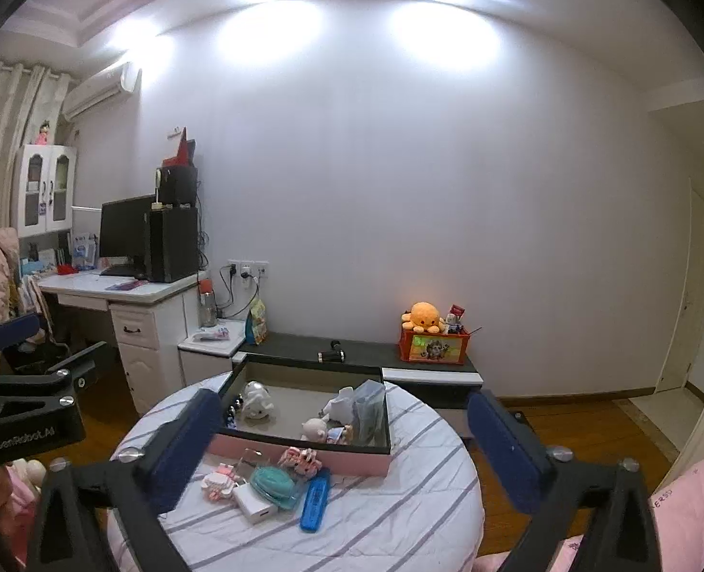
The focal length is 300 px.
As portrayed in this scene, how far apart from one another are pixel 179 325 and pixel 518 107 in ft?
7.075

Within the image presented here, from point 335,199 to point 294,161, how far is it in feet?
0.968

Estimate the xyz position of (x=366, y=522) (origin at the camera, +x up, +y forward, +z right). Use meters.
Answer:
(-0.278, 0.267, 0.020)

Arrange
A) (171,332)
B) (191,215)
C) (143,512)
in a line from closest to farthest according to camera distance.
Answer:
1. (143,512)
2. (171,332)
3. (191,215)

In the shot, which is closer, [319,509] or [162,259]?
[319,509]

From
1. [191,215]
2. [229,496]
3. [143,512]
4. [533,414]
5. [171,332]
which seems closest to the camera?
[143,512]

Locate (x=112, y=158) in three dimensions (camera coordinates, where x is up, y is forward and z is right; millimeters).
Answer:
(945, 1428, -1660)

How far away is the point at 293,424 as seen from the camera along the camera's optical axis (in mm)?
444

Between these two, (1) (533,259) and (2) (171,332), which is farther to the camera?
(1) (533,259)

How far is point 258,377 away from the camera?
0.563m

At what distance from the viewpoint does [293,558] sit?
0.208 m

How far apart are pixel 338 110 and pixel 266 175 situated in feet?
1.647

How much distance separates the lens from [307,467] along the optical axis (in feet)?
1.056

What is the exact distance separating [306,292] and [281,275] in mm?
162

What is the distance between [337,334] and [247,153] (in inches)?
43.19

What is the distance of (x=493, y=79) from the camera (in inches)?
48.51

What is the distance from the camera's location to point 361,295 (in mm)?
1530

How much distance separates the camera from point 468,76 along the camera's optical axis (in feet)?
4.079

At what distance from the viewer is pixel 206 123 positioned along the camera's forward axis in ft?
4.479

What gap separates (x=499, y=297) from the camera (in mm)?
1492

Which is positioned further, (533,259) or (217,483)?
(533,259)

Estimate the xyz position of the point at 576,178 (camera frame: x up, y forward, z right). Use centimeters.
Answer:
(67.7, 130.8, 134.6)

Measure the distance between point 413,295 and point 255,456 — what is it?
1.276m
